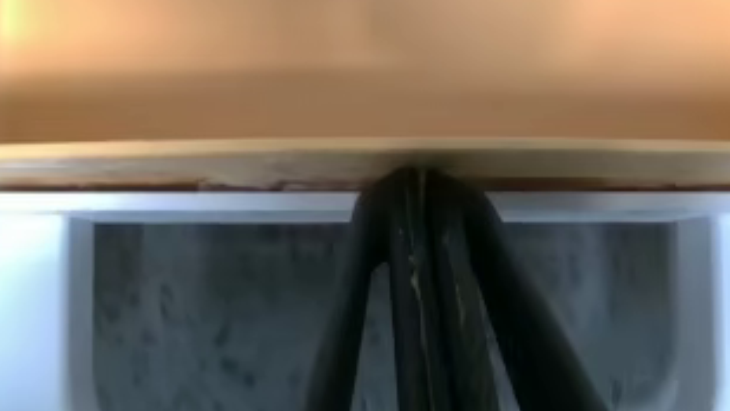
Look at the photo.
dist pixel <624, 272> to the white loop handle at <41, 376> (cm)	12.9
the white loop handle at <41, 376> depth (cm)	14.1
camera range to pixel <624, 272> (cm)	18.0
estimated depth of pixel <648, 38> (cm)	15.7
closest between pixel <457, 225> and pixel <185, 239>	pixel <457, 225>
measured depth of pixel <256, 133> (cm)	15.1
